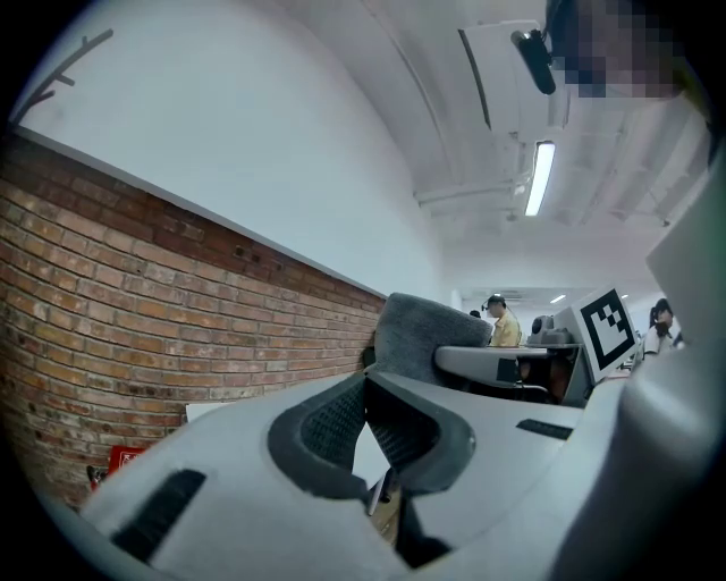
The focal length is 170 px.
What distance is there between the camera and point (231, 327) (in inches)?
23.09

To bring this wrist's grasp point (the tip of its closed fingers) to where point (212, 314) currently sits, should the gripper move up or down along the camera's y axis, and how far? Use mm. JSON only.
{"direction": "down", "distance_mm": 45}

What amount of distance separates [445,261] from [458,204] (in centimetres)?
121.7

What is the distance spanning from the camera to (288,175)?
0.627 metres

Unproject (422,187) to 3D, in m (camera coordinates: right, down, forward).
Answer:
(0.862, -1.486, 2.217)

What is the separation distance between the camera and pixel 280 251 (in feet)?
2.253

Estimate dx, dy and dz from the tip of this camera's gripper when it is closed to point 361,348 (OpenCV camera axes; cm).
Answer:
(-2.5, 41.8, 119.6)

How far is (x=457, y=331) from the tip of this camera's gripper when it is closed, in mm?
100

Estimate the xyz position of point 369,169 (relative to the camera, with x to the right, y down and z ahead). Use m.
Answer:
(0.043, -0.906, 1.141)

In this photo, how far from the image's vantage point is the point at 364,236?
1096mm

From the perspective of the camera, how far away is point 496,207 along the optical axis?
206.2 centimetres

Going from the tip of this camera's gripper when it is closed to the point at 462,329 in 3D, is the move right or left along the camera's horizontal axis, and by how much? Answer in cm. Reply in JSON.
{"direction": "right", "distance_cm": 9.1}

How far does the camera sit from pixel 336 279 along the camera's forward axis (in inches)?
42.96

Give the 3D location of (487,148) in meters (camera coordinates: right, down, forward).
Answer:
(1.467, -1.679, 1.415)

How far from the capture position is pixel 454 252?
3172mm

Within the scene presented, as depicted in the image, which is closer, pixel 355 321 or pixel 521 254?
pixel 355 321

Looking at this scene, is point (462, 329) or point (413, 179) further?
point (413, 179)

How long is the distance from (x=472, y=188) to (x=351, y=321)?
1.984 m

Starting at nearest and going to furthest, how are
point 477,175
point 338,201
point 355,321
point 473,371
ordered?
1. point 473,371
2. point 338,201
3. point 355,321
4. point 477,175

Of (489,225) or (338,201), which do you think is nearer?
(338,201)

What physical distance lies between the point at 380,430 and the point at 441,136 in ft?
8.016

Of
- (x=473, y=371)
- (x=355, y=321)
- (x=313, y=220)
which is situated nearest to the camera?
(x=473, y=371)

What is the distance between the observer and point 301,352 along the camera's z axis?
33.97 inches

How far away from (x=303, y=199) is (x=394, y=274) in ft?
3.166

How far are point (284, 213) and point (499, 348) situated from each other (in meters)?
0.765

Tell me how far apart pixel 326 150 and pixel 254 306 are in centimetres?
90.1

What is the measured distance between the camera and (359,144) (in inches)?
40.71
